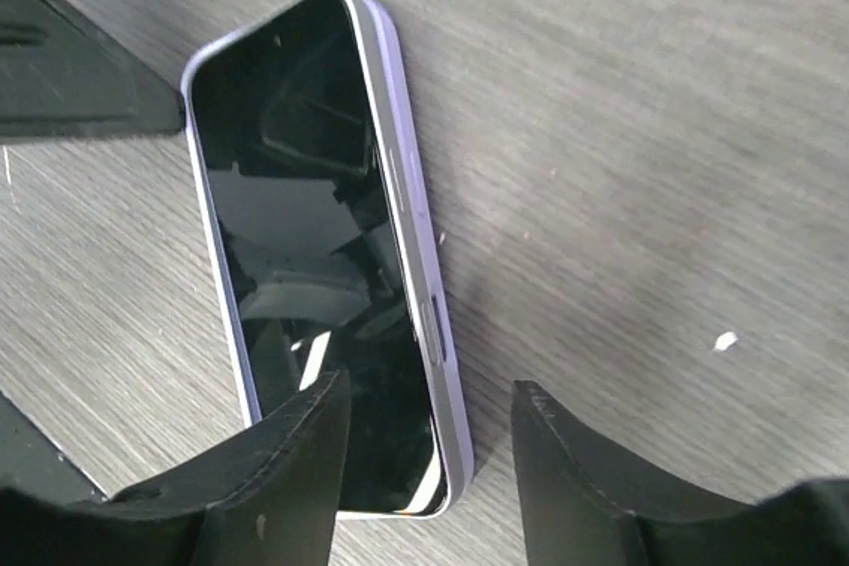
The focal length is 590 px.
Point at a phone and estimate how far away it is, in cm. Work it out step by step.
Location: (301, 131)
Opposite edges: (278, 11), (372, 516)
Size in pixels = √((372 − 278)² + (516 − 11)²) = 514 px
Physical size ≈ 15.0 cm
Distance from the camera = focal length × physical size ÷ size in pixels = 590 × 15.0 ÷ 514 = 17.2 cm
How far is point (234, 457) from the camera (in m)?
0.090
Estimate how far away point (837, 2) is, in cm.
12.7
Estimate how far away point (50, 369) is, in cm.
24.9
